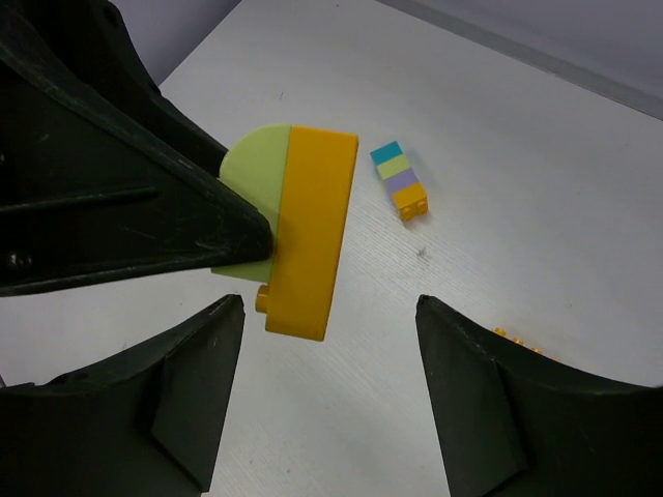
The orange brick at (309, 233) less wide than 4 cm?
yes
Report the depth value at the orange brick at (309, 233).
around 11.7 cm
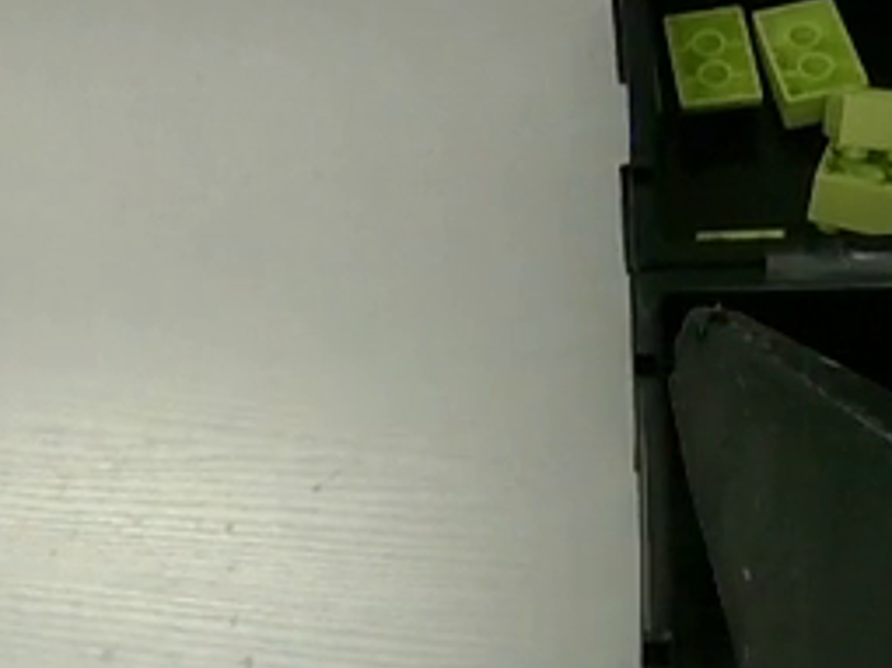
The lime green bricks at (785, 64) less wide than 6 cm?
yes
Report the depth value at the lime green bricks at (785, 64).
around 54.1 cm
